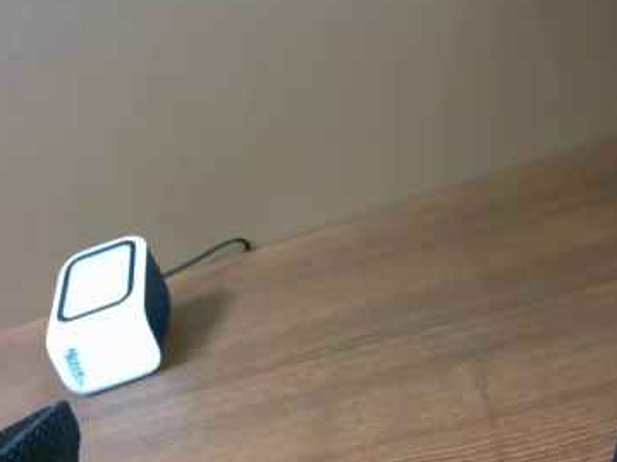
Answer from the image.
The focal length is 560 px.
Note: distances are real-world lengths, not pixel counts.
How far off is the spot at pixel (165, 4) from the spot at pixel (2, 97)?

The 3D distance between the spot at pixel (2, 97) and the spot at pixel (165, 4) comes to 7.7in.

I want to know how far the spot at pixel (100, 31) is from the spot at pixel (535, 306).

Taking depth into account, the spot at pixel (100, 31) and the spot at pixel (535, 306) are 18.4in apart.

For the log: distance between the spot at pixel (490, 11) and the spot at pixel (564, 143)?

As the crow flies, the spot at pixel (490, 11) to the spot at pixel (564, 143) is 6.6in.

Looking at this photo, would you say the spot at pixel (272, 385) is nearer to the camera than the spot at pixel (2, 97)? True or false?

True

